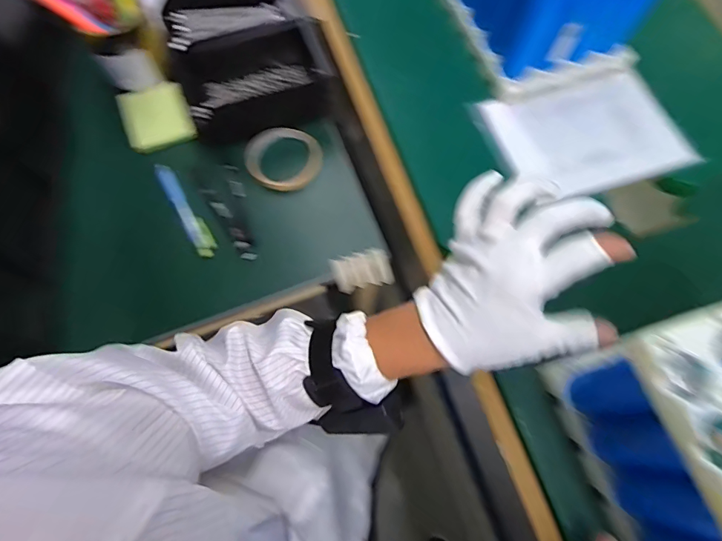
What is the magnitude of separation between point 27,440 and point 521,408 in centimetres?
38.4

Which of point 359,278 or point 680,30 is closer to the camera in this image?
point 359,278

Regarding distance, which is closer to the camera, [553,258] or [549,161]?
[553,258]

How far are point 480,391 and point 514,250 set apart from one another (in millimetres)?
194

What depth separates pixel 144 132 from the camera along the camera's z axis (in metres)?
0.546

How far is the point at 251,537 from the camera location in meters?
0.266

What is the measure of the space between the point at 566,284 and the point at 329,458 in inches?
13.50

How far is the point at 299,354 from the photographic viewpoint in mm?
325

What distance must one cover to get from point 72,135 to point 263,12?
29.6 cm

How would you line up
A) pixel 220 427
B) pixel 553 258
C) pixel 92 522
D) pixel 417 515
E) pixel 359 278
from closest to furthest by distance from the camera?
pixel 92 522 < pixel 553 258 < pixel 220 427 < pixel 359 278 < pixel 417 515

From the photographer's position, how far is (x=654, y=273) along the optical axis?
60.5cm

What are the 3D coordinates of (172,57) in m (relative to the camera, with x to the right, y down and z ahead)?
(-0.247, -0.279, 0.558)

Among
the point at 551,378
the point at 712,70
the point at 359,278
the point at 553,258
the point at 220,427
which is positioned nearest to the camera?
the point at 553,258

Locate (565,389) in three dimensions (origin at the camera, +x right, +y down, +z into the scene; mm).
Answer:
(188, 110, 392)

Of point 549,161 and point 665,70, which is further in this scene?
point 665,70

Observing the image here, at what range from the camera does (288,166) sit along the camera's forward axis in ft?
1.757

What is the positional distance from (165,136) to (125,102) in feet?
0.246

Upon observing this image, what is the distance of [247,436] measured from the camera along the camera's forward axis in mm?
328

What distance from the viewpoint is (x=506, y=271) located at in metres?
0.274

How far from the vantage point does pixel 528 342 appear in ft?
0.961

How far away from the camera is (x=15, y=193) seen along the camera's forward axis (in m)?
0.512

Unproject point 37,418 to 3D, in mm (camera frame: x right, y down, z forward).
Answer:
(-167, 76, 220)

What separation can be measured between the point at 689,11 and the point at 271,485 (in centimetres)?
84.7
